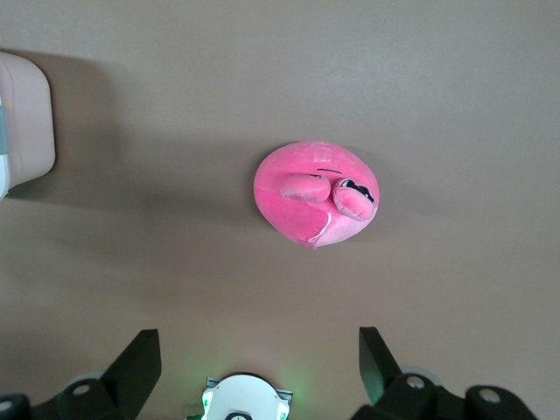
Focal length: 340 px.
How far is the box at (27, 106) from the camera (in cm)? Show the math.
True size ≈ 18.0 cm
Edges: (27, 180), (28, 60)
Size in the image = √((28 − 27)² + (180 − 60)²) = 120 px
Distance from the camera = focal length × true size ÷ size in the image = 340 × 18.0 ÷ 120 = 51.0 cm
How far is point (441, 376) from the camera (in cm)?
67.3
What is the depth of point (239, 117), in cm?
55.2
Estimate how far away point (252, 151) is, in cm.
56.8
